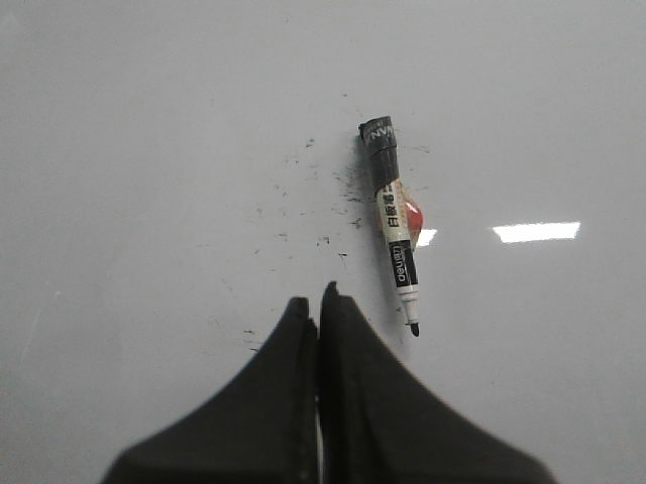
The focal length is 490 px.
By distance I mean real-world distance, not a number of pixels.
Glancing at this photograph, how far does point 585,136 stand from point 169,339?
30.4 centimetres

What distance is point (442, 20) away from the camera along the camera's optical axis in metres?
0.338

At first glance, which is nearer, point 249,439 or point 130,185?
point 249,439

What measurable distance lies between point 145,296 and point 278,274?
0.301ft

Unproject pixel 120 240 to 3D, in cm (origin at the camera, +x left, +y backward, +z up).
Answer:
(14.0, -34.4, -1.4)

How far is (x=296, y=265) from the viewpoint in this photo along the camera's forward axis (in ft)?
1.085

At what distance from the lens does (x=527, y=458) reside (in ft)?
0.204

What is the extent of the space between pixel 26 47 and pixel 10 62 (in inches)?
0.62

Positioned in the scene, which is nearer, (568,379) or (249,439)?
(249,439)

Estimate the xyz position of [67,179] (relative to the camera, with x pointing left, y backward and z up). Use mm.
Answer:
(182, -353, 28)

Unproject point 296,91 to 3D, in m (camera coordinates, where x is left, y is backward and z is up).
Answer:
(0.019, -0.344, 0.089)

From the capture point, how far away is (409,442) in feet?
0.205

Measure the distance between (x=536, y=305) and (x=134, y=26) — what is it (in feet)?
1.099

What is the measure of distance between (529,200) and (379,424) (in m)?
0.286

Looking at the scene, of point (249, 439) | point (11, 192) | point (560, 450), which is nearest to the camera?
point (249, 439)

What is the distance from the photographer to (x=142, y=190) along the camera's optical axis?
1.137 ft

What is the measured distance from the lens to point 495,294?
31.6 centimetres

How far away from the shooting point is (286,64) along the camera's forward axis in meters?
0.346

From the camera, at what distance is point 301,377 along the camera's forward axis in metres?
0.087

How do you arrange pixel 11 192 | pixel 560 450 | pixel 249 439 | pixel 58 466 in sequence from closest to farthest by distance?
1. pixel 249 439
2. pixel 560 450
3. pixel 58 466
4. pixel 11 192

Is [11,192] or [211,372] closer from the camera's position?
[211,372]

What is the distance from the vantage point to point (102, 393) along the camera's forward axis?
332 mm

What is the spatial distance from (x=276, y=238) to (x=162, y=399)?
0.129 meters
